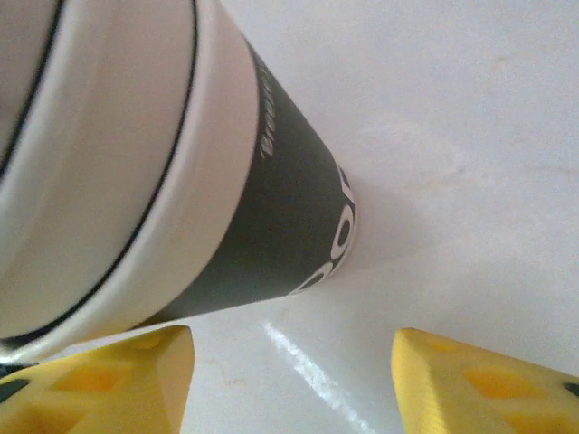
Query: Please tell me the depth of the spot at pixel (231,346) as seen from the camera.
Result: The spot at pixel (231,346) is at a depth of 166 millimeters.
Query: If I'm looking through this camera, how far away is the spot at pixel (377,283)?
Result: The spot at pixel (377,283) has a depth from the camera of 139 millimeters.
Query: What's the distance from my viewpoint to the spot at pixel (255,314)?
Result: The camera's distance to the spot at pixel (255,314) comes out to 163 millimeters.
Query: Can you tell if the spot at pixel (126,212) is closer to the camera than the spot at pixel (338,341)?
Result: Yes.
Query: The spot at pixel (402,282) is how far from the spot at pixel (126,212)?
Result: A straight line from the spot at pixel (126,212) to the spot at pixel (402,282) would be 113 millimeters long.
